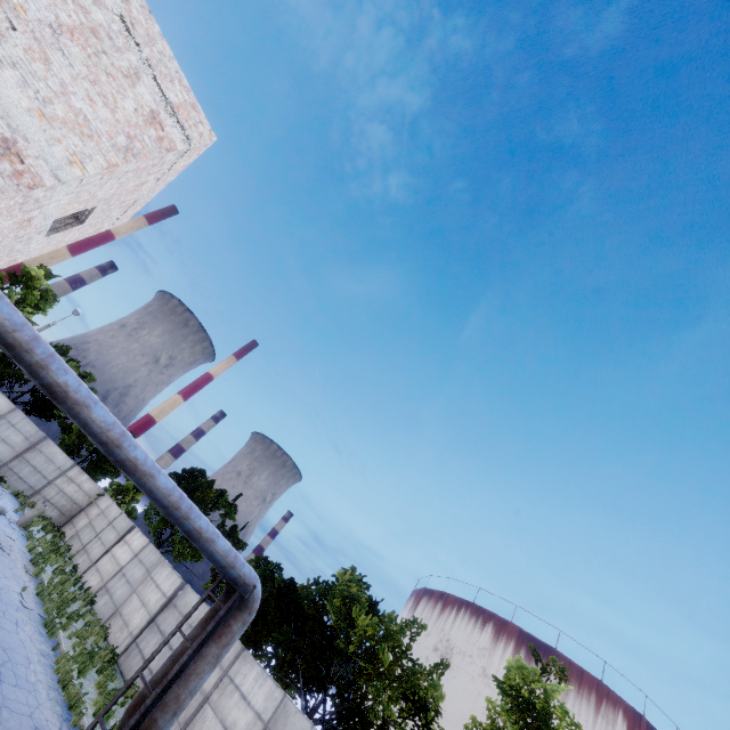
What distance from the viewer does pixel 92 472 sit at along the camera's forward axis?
3228 cm

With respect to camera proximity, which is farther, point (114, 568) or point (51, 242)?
point (114, 568)

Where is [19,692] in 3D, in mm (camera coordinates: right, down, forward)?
(-8958, 8514, 9477)

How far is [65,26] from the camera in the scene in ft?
28.2

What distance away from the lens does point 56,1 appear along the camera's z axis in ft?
27.8

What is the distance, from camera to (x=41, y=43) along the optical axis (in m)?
8.30

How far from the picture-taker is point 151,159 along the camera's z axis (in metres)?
10.1

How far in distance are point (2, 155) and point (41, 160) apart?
0.65 meters

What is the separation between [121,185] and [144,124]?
2354 mm

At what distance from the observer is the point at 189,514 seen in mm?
8773

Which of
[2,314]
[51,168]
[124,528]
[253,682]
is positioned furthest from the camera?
[124,528]

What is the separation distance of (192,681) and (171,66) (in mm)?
16262

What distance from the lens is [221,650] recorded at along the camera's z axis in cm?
945

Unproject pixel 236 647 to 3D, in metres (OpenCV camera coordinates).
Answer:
(-5.09, 11.20, 14.48)

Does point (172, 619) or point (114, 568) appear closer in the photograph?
point (172, 619)

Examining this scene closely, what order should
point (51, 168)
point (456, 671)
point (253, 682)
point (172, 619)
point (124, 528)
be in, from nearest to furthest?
1. point (51, 168)
2. point (253, 682)
3. point (172, 619)
4. point (124, 528)
5. point (456, 671)

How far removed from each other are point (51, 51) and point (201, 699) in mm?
20110

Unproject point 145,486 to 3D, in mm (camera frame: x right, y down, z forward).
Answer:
(-4892, 2707, 8133)

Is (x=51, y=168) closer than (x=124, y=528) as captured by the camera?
Yes

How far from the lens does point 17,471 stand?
2644cm

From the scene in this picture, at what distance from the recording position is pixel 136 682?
47.6 feet

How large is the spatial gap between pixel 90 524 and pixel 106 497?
2.88m

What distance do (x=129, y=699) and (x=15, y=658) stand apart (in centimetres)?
599
